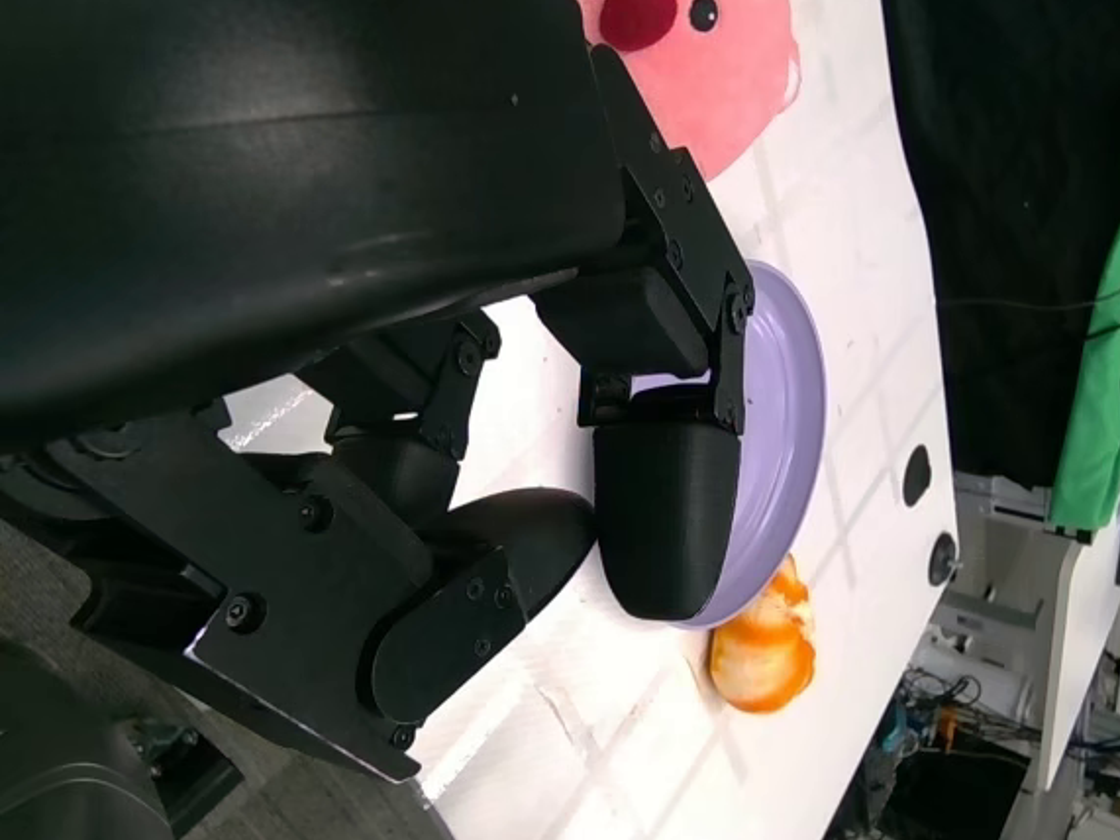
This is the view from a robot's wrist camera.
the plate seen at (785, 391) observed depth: 47 centimetres.
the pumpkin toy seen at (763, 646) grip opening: 8 centimetres.
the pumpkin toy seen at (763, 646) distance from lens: 45 centimetres.
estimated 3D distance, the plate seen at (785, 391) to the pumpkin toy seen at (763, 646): 15 centimetres.
